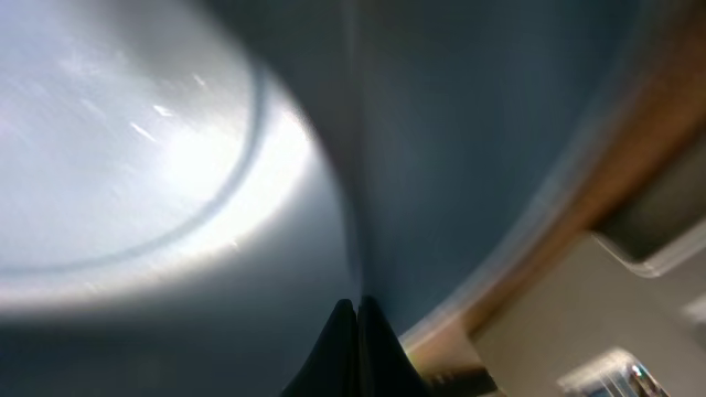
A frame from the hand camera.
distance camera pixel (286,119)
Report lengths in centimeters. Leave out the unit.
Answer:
9.8
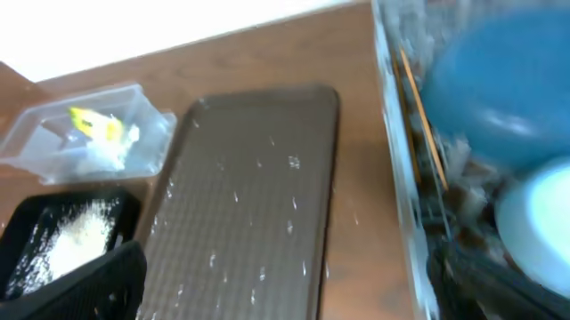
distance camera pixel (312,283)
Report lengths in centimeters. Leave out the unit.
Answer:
34.8
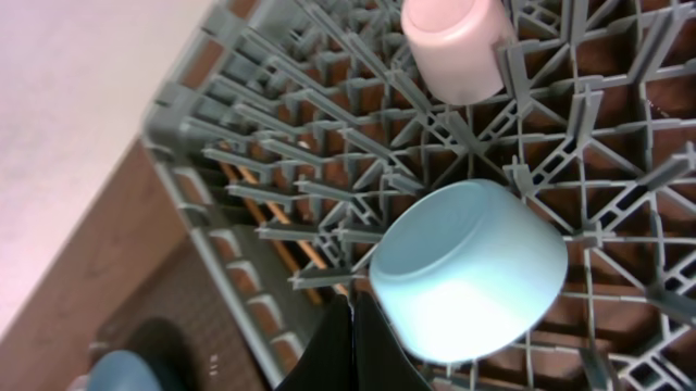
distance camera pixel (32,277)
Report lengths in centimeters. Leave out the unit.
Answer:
66.1
